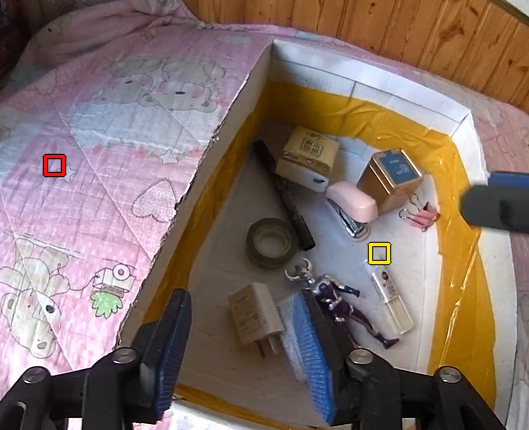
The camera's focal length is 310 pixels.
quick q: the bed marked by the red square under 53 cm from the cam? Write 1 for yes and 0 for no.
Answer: 1
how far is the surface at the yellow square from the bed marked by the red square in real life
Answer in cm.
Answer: 38.6
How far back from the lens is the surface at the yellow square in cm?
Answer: 29.7
